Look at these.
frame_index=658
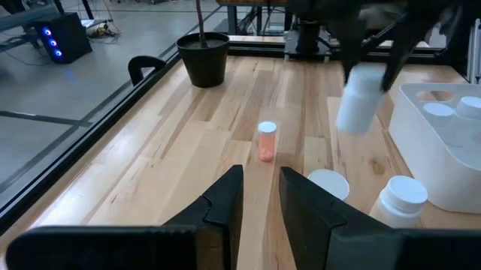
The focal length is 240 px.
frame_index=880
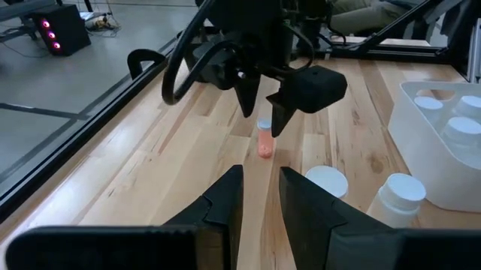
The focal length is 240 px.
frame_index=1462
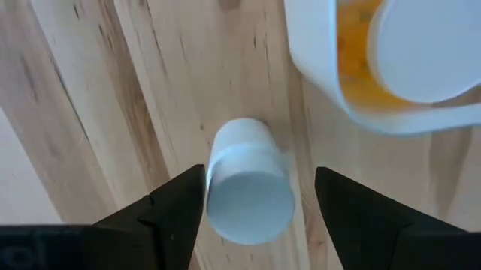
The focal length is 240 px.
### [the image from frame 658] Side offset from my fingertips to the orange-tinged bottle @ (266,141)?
2.4 centimeters right

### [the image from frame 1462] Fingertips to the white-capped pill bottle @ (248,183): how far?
1.8 centimeters

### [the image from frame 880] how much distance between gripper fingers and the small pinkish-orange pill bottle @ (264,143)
25.3 centimeters

